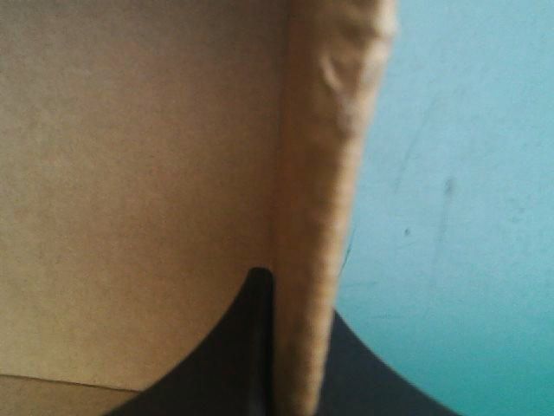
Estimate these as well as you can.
Operator: I need to know if pixel 481,398 is closer than 60 cm to the camera.
Robot: yes
Operator: Find the distance between pixel 314,341 and the camera. I need it in centimetres. Just the number.
Robot: 8.2
Operator: Work out how far pixel 411,346 is from the camera's viewpoint. I need it in centimetres. Just the number.
Robot: 26.3
